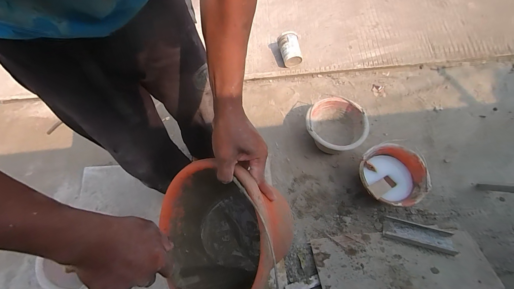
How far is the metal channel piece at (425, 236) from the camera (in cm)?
94.9
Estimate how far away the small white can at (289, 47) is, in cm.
128.2
